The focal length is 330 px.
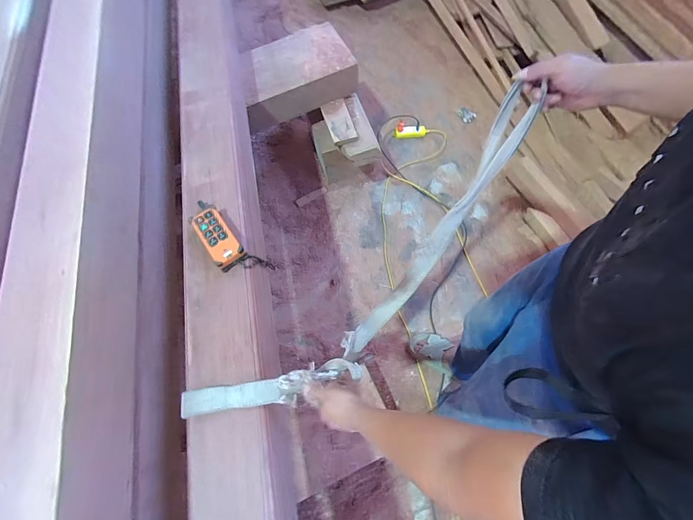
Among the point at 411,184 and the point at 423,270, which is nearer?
the point at 423,270

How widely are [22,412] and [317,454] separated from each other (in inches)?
32.05

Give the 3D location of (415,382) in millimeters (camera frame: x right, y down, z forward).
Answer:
(285, 503, 1335)

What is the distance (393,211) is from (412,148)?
1.388ft

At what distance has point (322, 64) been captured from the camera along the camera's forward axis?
4.362ft

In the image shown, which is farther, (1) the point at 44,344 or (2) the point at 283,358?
(2) the point at 283,358

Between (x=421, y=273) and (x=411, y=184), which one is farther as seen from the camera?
(x=411, y=184)

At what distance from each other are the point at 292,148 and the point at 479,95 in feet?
4.000

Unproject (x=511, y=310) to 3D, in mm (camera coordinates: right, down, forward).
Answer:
(369, 113, 729)

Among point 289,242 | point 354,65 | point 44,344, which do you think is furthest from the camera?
point 289,242

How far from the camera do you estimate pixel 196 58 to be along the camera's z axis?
1108 millimetres

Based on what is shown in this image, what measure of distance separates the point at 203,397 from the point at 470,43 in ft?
7.944

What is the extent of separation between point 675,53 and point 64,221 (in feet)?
7.905

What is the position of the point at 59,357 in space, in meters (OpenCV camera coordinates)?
(-0.583, 0.197, 0.660)

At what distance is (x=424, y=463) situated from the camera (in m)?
0.366

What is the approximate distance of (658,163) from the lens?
26.0 cm

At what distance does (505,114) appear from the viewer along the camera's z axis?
619 mm

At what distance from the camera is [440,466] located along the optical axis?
352 millimetres

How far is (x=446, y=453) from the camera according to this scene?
0.367m

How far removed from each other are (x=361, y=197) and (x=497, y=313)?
41.45 inches

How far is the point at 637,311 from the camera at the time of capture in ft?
0.683

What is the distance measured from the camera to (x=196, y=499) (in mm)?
683

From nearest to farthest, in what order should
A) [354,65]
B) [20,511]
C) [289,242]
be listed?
[20,511]
[354,65]
[289,242]
